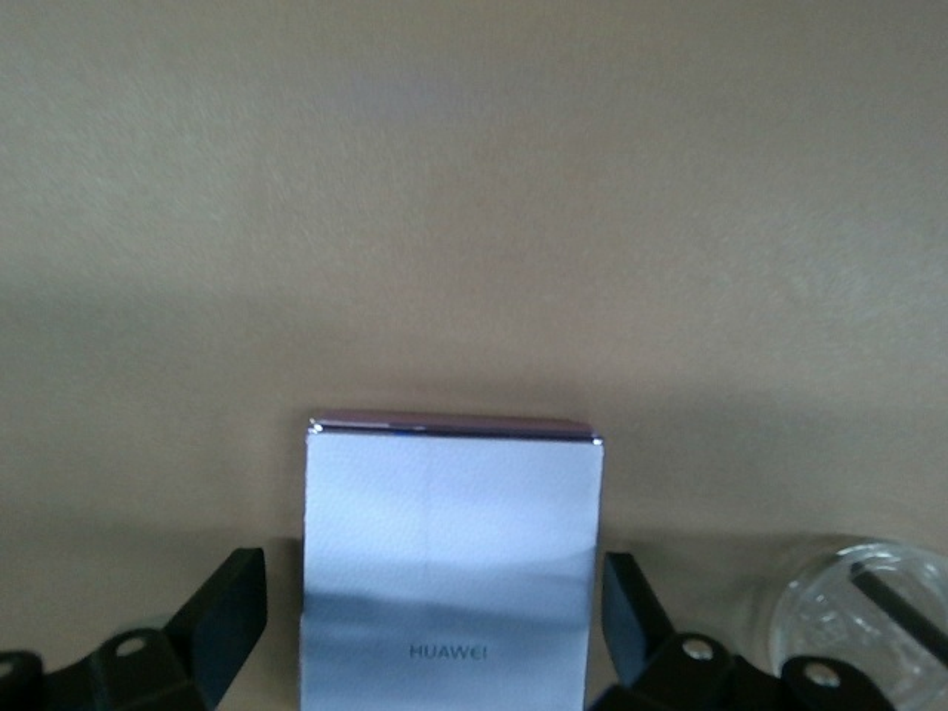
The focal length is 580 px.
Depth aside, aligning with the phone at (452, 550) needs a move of 0.004 m to the right and 0.012 m up.
